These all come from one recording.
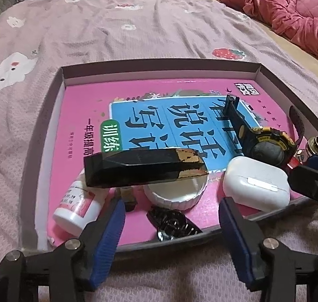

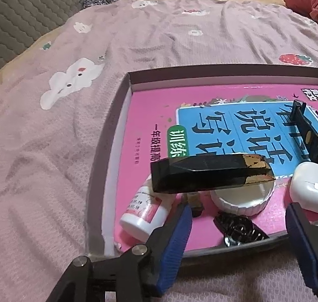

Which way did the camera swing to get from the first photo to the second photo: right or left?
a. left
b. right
a
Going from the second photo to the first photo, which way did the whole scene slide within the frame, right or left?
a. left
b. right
a
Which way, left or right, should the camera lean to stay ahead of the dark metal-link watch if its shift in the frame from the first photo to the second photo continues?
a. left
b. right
b
